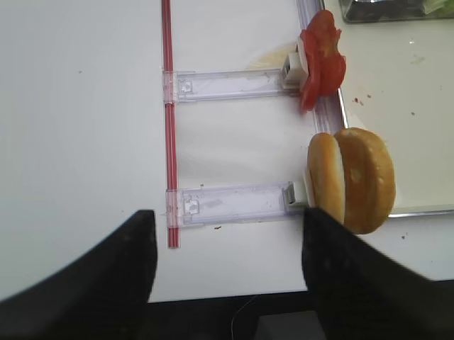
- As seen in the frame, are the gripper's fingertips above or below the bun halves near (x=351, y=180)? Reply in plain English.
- The gripper's fingertips appear below the bun halves near (x=351, y=180) in the frame.
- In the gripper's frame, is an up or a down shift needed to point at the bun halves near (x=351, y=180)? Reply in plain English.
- Shift down.
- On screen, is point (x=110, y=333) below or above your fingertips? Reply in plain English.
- In the 2D image, point (x=110, y=333) is below the fingertips.
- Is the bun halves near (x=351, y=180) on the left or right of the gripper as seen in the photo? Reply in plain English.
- Hmm, right.
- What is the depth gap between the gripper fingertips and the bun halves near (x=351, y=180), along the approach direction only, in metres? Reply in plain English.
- 0.171 meters forward.
